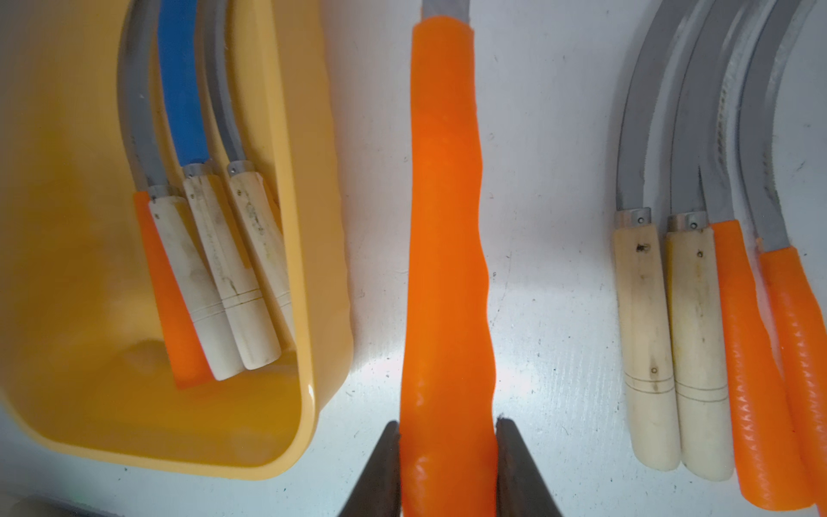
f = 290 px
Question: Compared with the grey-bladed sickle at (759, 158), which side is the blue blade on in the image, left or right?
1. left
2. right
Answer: 1

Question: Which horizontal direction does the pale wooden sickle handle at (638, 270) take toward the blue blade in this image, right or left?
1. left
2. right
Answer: 1

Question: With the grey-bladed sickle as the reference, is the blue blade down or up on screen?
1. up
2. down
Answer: 1

